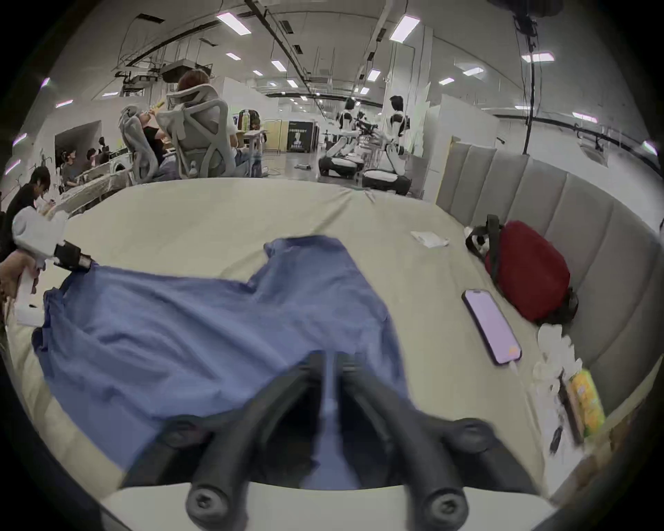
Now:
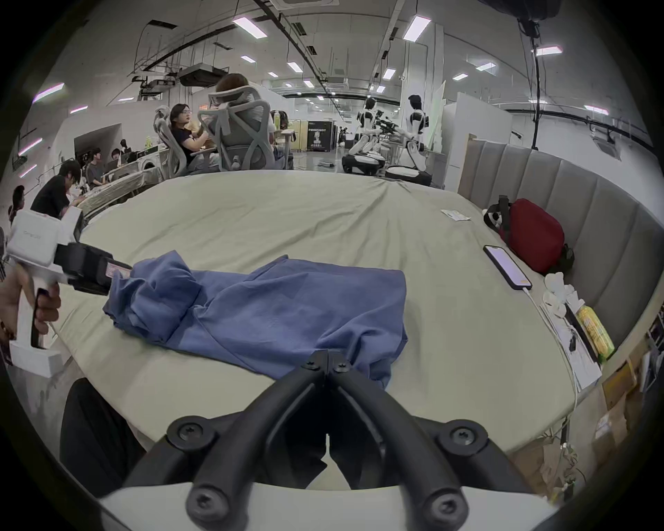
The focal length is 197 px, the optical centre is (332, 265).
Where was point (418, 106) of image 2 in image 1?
[400, 107]
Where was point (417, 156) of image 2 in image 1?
[397, 159]
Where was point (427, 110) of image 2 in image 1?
[410, 112]
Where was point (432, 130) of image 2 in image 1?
[413, 133]
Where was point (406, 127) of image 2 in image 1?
[386, 128]
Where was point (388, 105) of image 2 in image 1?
[372, 107]
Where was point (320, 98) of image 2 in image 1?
[303, 98]
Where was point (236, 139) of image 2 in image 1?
[194, 142]
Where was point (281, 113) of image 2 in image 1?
[252, 113]
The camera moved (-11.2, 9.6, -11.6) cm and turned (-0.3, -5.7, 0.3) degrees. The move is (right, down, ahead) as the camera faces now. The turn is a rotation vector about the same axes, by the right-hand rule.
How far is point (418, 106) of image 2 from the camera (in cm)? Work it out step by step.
In image 1: (400, 107)
Lens distortion: too large to triangulate
Depth by eye ≈ 204.1 cm
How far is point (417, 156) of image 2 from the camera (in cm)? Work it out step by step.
In image 1: (397, 159)
Lens distortion: too large to triangulate
Depth by eye ≈ 248.2 cm
